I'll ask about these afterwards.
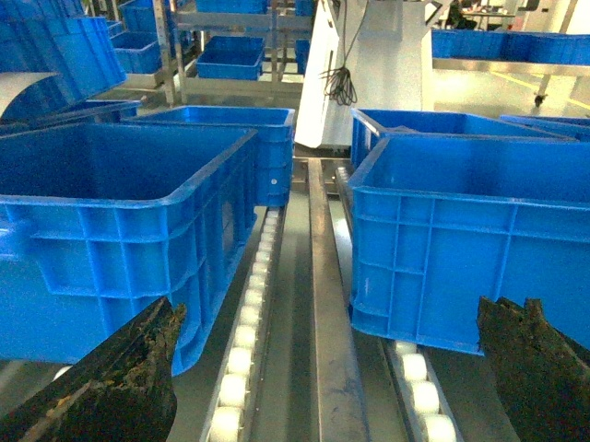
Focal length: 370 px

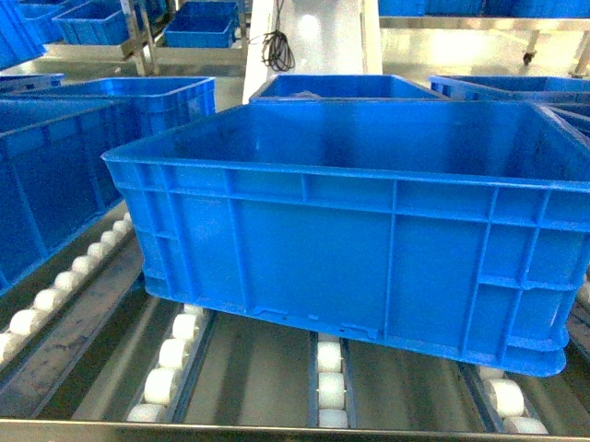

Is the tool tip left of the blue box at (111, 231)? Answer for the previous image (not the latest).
no

